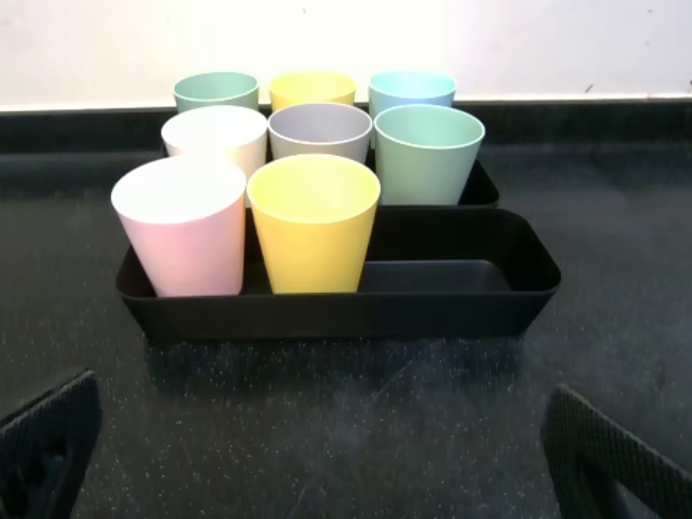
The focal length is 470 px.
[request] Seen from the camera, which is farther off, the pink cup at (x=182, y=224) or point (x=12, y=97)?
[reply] point (x=12, y=97)
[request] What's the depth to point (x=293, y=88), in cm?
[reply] about 40.9 centimetres
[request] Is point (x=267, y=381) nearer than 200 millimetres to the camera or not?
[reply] nope
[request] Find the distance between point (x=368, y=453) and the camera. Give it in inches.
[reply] about 9.4 inches
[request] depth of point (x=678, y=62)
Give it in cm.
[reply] about 48.6 centimetres
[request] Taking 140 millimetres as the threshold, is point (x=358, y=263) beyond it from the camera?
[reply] yep
